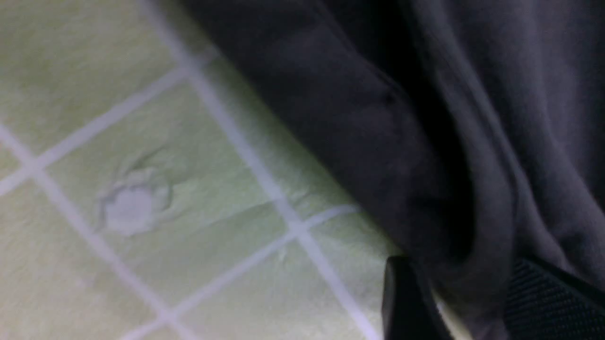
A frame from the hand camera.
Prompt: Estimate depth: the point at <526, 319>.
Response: 103 mm

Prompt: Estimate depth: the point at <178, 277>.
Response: 114 mm

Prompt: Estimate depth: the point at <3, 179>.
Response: 96 mm

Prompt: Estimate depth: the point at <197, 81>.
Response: 97 mm

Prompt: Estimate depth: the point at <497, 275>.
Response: 121 mm

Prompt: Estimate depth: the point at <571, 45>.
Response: 115 mm

